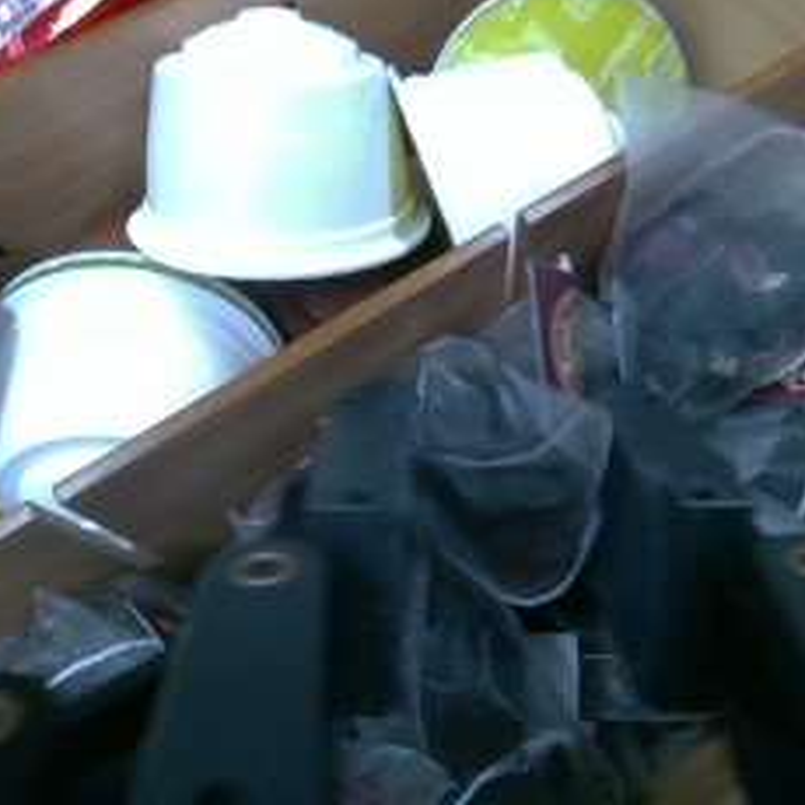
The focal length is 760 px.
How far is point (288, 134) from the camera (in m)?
0.115
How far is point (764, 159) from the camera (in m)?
0.107
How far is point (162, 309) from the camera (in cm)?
12.1
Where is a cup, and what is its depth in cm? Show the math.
Pixel: (278, 201)
Edges: (148, 143), (400, 143)
Size in the image = 400 - 148 = 252 px
True size ≈ 4.1 cm
Distance = focal length * true size / size in the image = 760 * 4.1 / 252 = 12.4 cm
